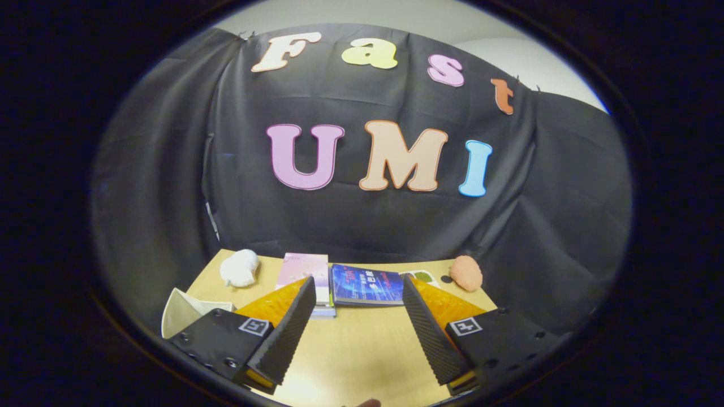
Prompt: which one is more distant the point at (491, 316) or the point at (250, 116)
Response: The point at (250, 116)

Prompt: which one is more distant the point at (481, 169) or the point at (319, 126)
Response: The point at (481, 169)

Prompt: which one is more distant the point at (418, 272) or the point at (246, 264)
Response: The point at (418, 272)

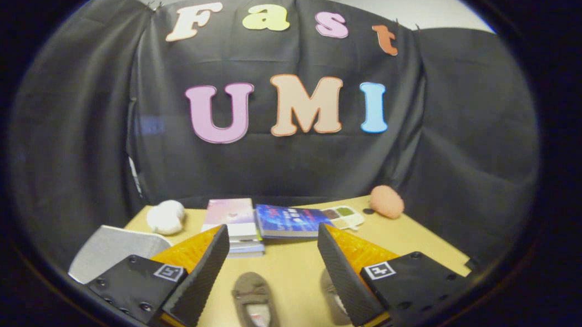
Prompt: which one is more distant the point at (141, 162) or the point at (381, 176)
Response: The point at (381, 176)

